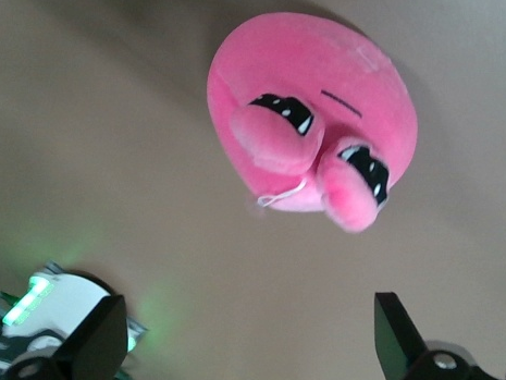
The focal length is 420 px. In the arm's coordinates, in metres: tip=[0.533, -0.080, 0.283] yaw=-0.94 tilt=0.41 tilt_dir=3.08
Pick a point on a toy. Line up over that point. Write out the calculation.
Toy: pixel (313, 115)
Where the gripper would land: (305, 175)
Gap right in the image ≈ 0.000 m
Gap up in the image ≈ 0.030 m
Image right, in the arm's axes = (cos(yaw), sin(yaw)) = (cos(-0.94), sin(-0.94)) = (0.590, -0.808)
Image up, in the arm's axes = (-sin(yaw), cos(yaw)) = (0.808, 0.590)
Move = gap right * image right + gap up * image up = 0.000 * (0.590, -0.808) + 0.030 * (0.808, 0.590) = (0.024, 0.018) m
New position = tip + move = (0.533, -0.080) + (0.024, 0.018) = (0.557, -0.062) m
Length of the move = sqrt(0.024^2 + 0.018^2) = 0.030 m
Already lined up (within 0.02 m)? 0.030 >= 0.02, so no
